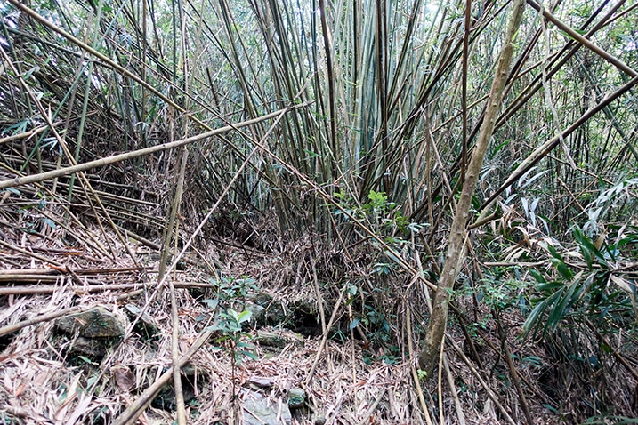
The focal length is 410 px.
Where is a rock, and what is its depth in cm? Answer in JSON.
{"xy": [93, 324], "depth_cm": 235.1}
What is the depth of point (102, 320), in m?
2.378
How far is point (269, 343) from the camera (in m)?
3.109
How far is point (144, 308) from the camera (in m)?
2.568
